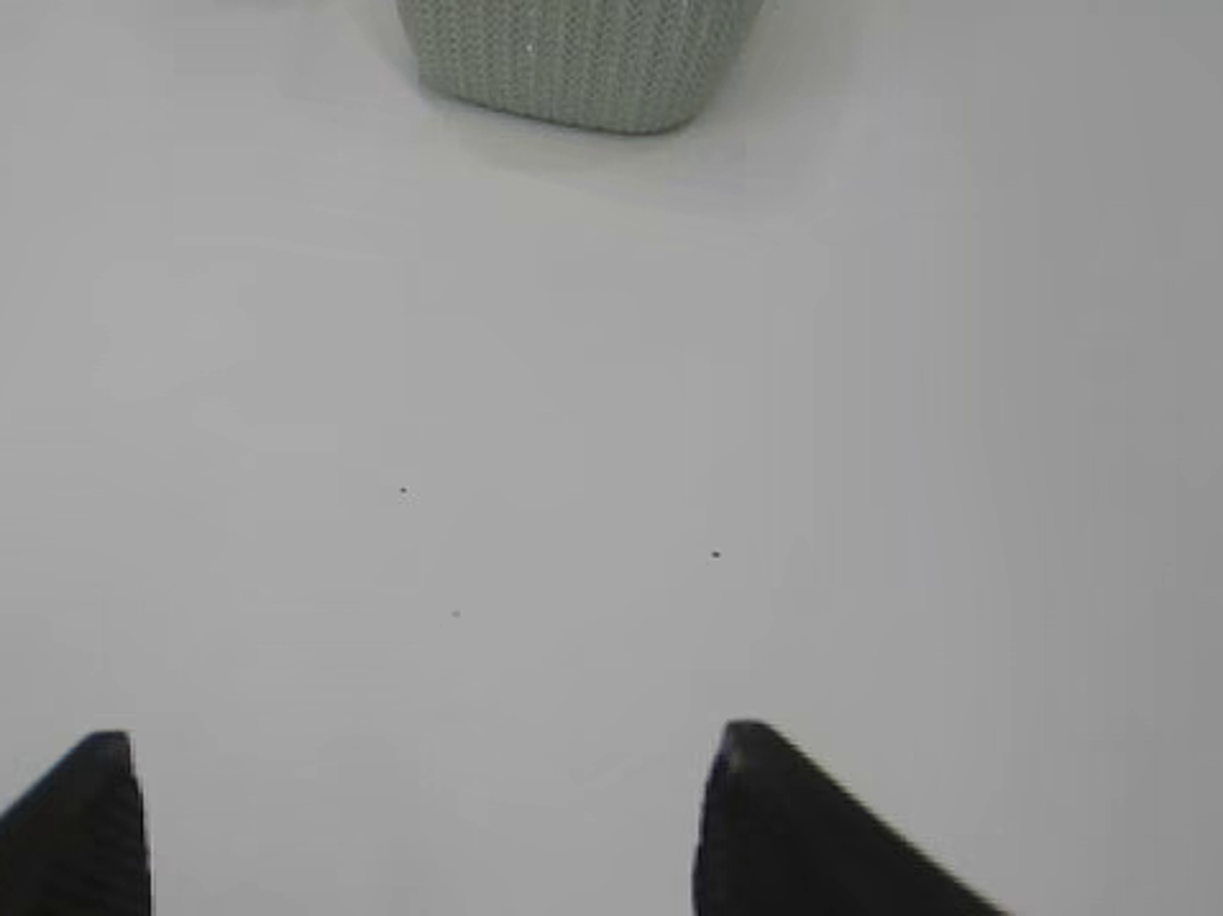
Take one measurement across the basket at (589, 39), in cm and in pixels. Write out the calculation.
Physical size ≈ 13.2 cm
Opposite edges: (405, 34), (748, 34)
Size in pixels = 748 − 405 = 343 px
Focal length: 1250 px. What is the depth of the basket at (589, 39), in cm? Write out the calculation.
Distance = focal length × physical size ÷ size in pixels = 1250 × 13.2 ÷ 343 = 48.1 cm
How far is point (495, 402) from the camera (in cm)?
42.8
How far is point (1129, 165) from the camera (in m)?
0.499
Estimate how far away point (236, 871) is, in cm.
33.4
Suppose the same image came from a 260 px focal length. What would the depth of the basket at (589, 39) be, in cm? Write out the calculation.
Distance = focal length × physical size ÷ size in pixels = 260 × 13.2 ÷ 343 = 10.0 cm
